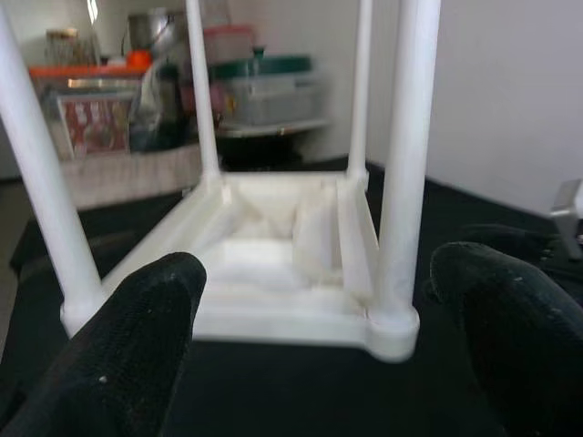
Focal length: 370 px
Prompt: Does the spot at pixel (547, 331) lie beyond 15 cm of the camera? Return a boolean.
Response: False

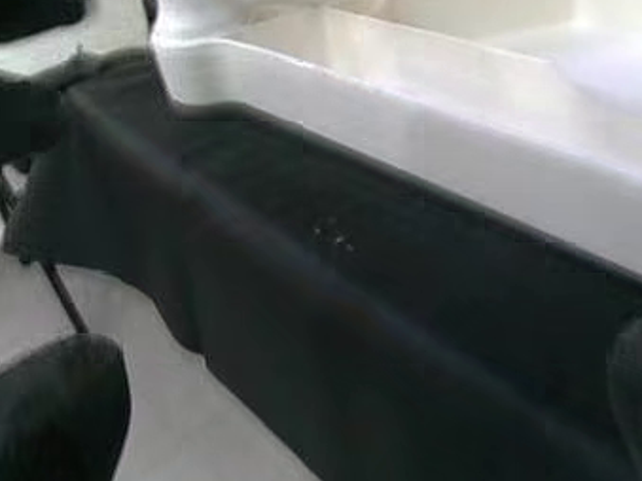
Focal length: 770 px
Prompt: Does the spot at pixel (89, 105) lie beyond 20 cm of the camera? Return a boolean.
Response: True

